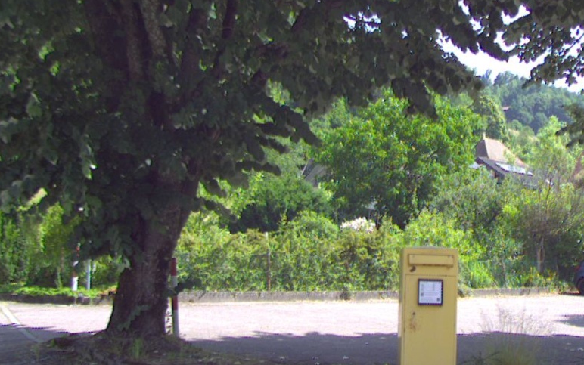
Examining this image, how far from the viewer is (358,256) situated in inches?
773

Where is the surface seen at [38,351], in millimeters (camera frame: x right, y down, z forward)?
(-2827, 1834, 8434)

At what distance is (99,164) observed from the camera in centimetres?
742

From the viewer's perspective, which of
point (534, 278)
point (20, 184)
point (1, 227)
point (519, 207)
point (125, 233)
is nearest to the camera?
point (20, 184)

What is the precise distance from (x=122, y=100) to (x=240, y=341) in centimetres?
392

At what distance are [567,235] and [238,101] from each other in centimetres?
2227

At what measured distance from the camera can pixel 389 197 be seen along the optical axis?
4874 centimetres

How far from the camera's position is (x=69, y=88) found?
323 inches

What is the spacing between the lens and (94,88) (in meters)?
8.21

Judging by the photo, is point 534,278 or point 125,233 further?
point 534,278

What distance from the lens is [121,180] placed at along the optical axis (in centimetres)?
762

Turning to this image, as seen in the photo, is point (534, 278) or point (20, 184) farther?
point (534, 278)

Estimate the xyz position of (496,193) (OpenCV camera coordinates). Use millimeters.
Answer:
(9384, 505, 33993)

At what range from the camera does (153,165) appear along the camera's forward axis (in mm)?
8175

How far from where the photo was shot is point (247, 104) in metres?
8.19

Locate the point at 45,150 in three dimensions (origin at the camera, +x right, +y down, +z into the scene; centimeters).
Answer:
(-228, -27, 719)

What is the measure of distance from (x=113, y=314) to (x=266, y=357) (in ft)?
5.79

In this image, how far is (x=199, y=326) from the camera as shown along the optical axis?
39.5 ft

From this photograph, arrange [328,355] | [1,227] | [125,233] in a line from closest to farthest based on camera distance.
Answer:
[125,233] < [328,355] < [1,227]

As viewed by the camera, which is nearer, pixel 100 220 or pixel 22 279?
pixel 100 220

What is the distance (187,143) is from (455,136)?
42.3 m

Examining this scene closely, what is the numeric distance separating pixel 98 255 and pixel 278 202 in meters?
34.0

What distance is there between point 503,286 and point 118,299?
56.6 feet
